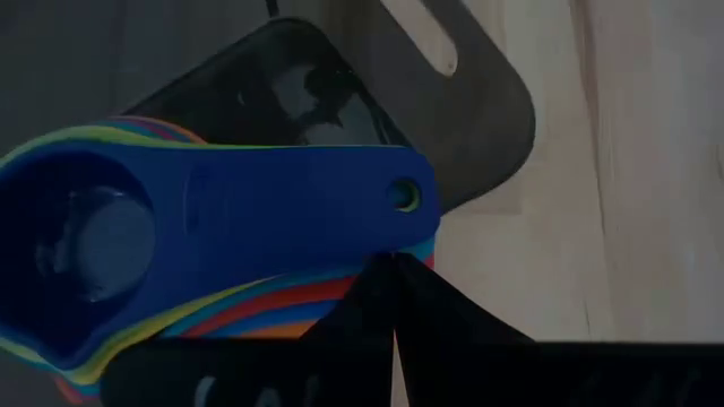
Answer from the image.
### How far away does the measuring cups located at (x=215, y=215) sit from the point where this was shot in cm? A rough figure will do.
The measuring cups located at (x=215, y=215) appears at a camera distance of 9 centimeters.

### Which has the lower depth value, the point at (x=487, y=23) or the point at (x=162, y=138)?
Of the point at (x=487, y=23) and the point at (x=162, y=138), the shallower in depth is the point at (x=162, y=138).

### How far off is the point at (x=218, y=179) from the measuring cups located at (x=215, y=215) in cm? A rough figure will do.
A string stretched from the measuring cups located at (x=215, y=215) to the point at (x=218, y=179) would measure 1 centimeter.

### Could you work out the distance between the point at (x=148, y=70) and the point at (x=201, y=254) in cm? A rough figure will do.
The Euclidean distance from the point at (x=148, y=70) to the point at (x=201, y=254) measures 14 centimeters.

